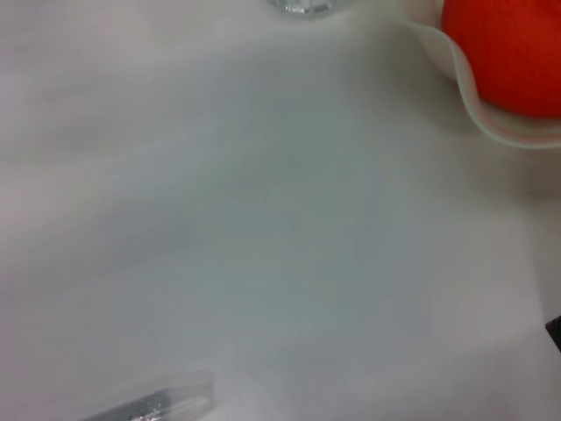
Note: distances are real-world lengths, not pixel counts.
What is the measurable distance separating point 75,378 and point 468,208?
17.7cm

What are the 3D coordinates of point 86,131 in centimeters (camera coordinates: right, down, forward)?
(-9.5, -3.8, 25.3)

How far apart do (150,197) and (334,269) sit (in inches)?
3.45

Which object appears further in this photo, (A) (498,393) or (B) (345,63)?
(B) (345,63)

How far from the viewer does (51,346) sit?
0.21 m

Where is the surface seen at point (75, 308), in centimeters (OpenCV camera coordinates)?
(-8.5, 3.9, 21.5)

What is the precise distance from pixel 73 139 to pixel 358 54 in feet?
0.48

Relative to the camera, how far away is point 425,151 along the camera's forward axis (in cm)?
25.1

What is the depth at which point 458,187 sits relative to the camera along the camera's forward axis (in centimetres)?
24.3

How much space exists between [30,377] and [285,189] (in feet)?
0.41

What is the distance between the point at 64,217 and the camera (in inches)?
9.15

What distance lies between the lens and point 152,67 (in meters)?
0.27

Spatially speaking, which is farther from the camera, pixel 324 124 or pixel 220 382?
pixel 324 124

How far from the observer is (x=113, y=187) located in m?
0.24

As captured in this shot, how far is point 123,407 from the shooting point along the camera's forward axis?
19.9cm

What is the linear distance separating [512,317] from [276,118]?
0.14 meters

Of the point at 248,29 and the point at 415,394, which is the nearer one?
the point at 415,394

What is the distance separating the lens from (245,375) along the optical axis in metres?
0.20

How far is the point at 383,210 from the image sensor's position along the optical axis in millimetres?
237

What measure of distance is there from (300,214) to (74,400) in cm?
11.5

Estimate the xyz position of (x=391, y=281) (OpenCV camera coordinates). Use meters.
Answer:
(0.044, 0.029, 0.222)
